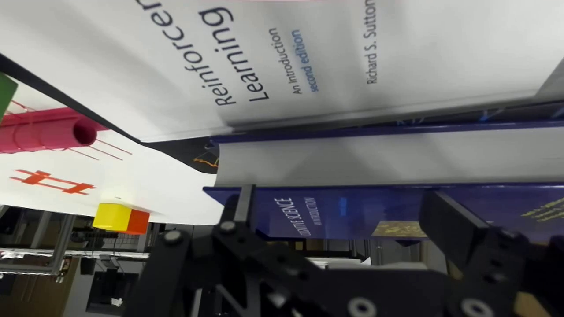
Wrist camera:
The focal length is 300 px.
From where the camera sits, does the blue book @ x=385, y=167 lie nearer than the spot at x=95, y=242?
Yes.

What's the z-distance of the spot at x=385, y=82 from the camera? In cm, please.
14.4 cm.

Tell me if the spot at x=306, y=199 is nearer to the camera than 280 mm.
Yes.

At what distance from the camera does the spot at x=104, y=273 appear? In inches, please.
114.8 in.

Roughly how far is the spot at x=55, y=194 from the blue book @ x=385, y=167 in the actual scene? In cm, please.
68.1 cm.

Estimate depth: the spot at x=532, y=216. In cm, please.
17.6 cm.

